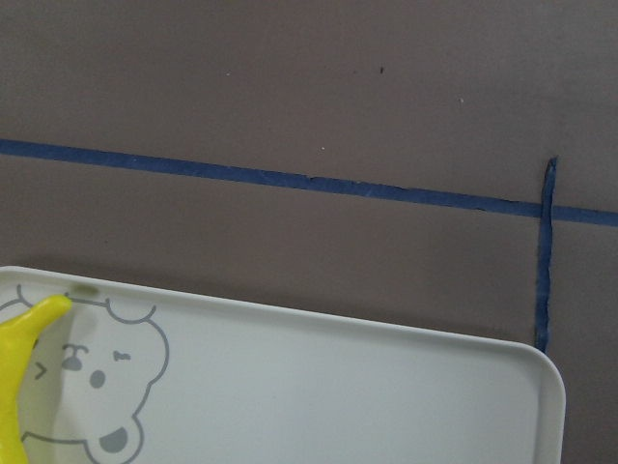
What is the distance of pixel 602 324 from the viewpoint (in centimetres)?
30.3

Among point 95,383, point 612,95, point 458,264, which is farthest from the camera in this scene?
point 612,95

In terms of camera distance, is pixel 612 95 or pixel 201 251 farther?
pixel 612 95

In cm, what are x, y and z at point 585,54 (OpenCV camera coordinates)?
(20.3, -13.2, 32.8)

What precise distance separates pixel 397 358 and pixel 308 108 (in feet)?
0.580

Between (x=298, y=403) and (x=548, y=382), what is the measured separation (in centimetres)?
16.2

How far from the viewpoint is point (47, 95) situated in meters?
0.298

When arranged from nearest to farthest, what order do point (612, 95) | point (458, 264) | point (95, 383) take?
point (95, 383)
point (458, 264)
point (612, 95)

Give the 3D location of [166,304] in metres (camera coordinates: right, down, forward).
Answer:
(-0.090, 0.044, 0.284)

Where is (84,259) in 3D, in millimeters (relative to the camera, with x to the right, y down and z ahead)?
(-143, 16, 286)

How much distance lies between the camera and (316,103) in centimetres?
31.0

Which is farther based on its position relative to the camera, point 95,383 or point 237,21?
point 237,21

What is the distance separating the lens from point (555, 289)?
0.998ft

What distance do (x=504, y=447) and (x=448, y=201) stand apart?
0.162 m

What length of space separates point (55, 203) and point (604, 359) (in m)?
0.377

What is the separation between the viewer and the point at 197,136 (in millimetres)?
301

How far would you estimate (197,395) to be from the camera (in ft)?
0.913

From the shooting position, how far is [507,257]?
1.000 feet

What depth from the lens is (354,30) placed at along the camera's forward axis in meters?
0.318

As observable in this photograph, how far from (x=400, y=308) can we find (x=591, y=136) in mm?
187

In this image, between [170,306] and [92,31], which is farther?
[92,31]

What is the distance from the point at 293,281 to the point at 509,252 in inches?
5.83

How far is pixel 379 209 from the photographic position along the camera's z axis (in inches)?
11.94
